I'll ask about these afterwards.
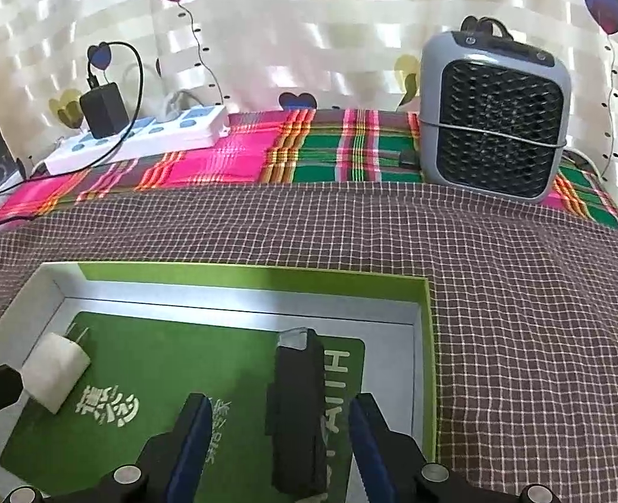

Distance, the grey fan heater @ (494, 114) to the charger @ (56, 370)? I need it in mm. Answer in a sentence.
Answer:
The distance is about 315 millimetres.
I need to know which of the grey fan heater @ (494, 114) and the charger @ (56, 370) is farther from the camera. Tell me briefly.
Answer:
Looks like the grey fan heater.
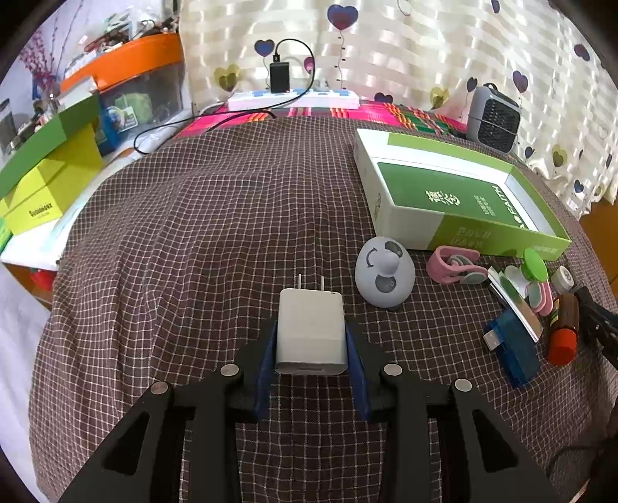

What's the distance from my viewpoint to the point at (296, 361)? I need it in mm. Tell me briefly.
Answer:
Maybe 94 millimetres.
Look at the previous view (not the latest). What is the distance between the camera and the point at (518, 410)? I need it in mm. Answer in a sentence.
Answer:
It's 143 millimetres away.
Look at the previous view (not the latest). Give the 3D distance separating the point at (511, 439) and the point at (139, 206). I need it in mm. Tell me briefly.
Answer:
About 310 millimetres, straight-line.
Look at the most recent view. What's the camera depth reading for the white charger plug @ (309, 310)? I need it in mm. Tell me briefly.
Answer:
Around 109 millimetres.
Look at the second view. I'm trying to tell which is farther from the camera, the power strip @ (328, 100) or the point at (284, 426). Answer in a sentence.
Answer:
It's the power strip @ (328, 100).
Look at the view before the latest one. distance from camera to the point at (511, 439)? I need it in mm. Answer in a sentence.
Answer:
Its depth is about 133 millimetres.
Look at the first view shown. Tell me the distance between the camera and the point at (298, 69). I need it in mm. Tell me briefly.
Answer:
Estimated at 403 millimetres.
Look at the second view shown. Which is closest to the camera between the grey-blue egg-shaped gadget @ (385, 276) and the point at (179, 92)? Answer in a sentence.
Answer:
The grey-blue egg-shaped gadget @ (385, 276) is nearer the lens.
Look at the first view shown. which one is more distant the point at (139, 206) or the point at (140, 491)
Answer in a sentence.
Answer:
The farther one is the point at (139, 206).
